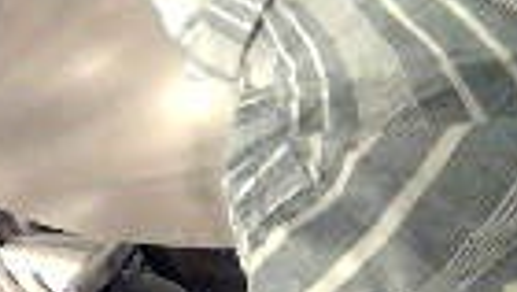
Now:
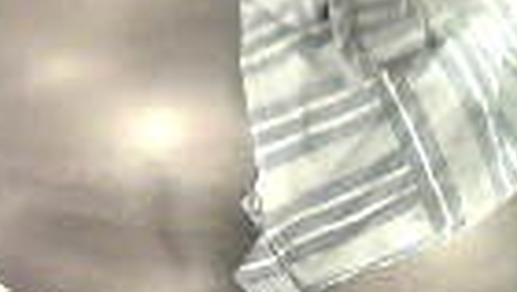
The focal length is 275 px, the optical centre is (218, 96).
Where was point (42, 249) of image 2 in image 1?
[47, 151]
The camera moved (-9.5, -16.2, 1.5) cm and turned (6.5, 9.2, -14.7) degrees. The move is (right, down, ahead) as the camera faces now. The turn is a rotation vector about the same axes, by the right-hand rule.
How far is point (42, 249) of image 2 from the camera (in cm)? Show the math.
In image 1: (47, 151)
Lens distortion: too large to triangulate
Estimated depth ≈ 30.7 cm
